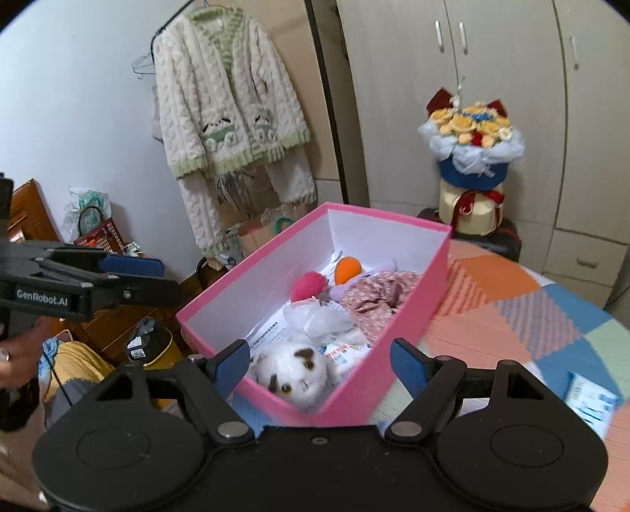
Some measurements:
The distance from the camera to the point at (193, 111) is 77.0 cm.
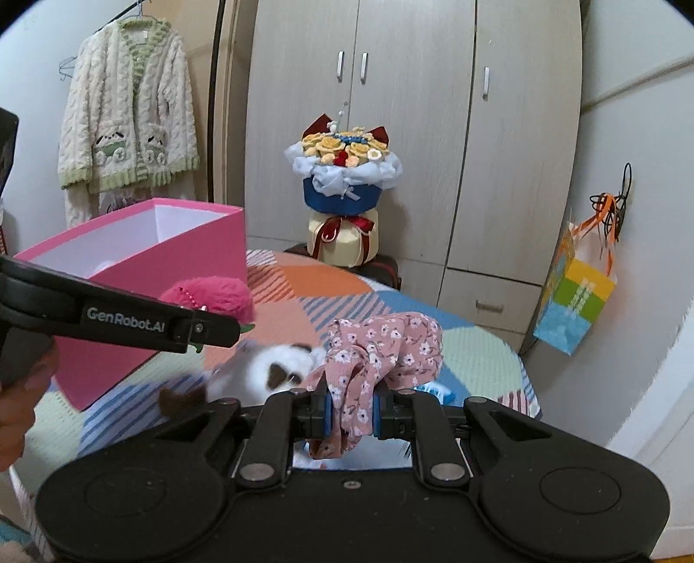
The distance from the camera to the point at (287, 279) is 46.8 cm.
